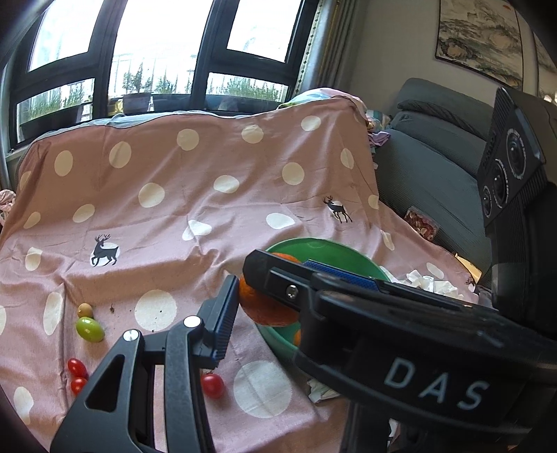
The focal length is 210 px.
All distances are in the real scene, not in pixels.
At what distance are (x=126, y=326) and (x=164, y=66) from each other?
1.294 meters

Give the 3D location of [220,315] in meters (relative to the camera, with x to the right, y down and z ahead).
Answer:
(-0.026, 0.038, 0.085)

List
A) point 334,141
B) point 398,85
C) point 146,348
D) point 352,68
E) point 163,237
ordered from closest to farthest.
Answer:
point 146,348
point 163,237
point 334,141
point 398,85
point 352,68

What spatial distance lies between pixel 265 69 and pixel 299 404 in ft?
5.011

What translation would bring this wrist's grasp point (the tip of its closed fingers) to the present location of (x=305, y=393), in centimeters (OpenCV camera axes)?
(2.9, 14.5, 5.0)

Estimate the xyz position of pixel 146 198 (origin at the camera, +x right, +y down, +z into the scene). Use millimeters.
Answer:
(-314, -71, 433)

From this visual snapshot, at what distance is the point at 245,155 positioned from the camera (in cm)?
59.6

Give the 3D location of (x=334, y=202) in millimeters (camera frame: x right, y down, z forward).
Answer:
(162, -74, 612)

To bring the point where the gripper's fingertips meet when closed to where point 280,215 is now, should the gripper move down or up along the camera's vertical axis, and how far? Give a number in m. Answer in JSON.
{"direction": "up", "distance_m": 0.067}

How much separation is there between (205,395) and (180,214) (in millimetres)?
369

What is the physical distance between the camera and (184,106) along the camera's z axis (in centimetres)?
101.6

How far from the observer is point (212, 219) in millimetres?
444

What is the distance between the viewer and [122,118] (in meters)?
0.461

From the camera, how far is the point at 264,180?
595mm

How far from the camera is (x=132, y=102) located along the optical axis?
2.806 feet

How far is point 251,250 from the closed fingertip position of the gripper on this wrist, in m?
0.244

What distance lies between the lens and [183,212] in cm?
44.7

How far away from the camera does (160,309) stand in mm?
259

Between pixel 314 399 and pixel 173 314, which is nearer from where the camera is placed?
pixel 314 399

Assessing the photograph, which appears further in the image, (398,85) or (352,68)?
(352,68)

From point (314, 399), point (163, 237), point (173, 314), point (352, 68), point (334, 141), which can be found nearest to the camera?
point (314, 399)

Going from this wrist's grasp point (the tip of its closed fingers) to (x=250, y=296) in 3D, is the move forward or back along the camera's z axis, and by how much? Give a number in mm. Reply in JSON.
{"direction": "back", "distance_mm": 27}

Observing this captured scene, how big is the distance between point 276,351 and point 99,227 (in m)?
0.434

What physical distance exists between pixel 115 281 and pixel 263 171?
47.7 cm

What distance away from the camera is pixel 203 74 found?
2.986ft

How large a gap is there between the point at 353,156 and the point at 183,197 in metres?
0.531

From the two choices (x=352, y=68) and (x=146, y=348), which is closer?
(x=146, y=348)
